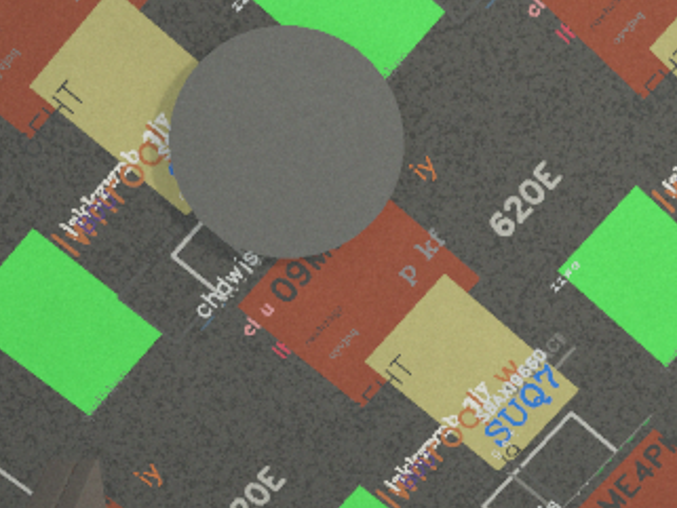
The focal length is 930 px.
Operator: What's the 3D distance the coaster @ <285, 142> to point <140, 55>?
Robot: Close to 62 mm.
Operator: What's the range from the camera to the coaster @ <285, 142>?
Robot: Somewhere near 352 mm.
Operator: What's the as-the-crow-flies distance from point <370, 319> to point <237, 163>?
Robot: Close to 81 mm.
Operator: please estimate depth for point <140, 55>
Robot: 346 mm.
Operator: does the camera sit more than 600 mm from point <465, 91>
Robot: No
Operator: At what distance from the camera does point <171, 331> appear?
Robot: That's 372 mm.
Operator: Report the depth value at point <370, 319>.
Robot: About 373 mm from the camera.
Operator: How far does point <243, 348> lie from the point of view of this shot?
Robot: The camera is 374 mm from point <243, 348>.
